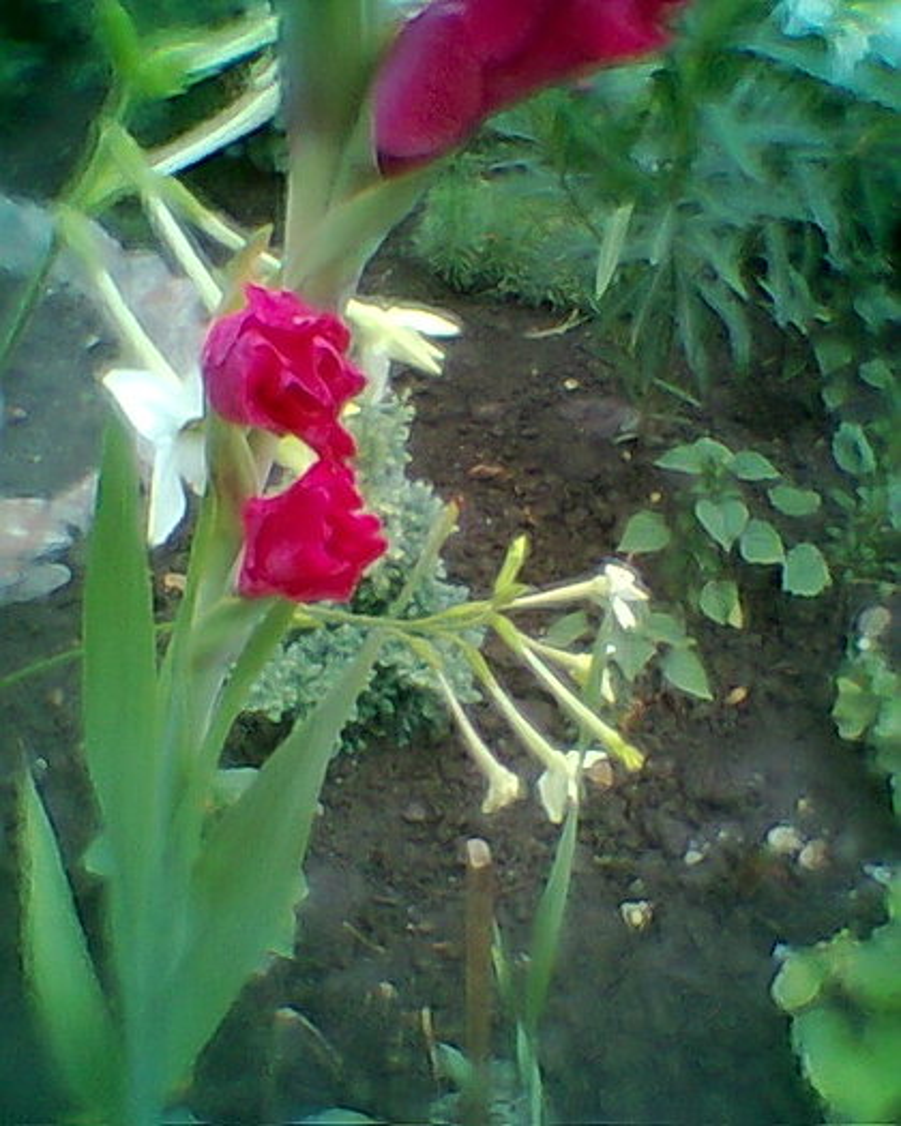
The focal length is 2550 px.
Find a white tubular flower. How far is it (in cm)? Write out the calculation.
Position in the image: (164, 438)
Edges: (153, 372), (176, 526)
Size in the image = √((176 − 153)² + (526 − 372)²) = 156 px
True size ≈ 7.4 cm
Depth = focal length × true size / size in the image = 2550 × 7.4 / 156 = 121.0 cm
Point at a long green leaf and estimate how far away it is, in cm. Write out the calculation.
Position in the image: (119, 668)
Edges: (114, 427), (136, 895)
Size in the image = √((136 − 114)² + (895 − 427)²) = 469 px
True size ≈ 21.7 cm
Depth = focal length × true size / size in the image = 2550 × 21.7 / 469 = 118.0 cm
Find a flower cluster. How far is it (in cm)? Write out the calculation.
Position in the image: (305, 406)
Edges: (269, 290), (320, 597)
Size in the image = √((320 − 269)² + (597 − 290)²) = 311 px
True size ≈ 13.1 cm
Depth = focal length × true size / size in the image = 2550 × 13.1 / 311 = 107.4 cm
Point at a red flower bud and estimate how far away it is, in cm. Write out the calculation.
Position in the image: (282, 369)
Edges: (226, 316), (352, 440)
Size in the image = √((352 − 226)² + (440 − 316)²) = 177 px
True size ≈ 7.4 cm
Depth = focal length × true size / size in the image = 2550 × 7.4 / 177 = 106.6 cm
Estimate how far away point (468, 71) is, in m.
1.052
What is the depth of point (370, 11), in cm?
105.7
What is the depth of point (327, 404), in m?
1.063
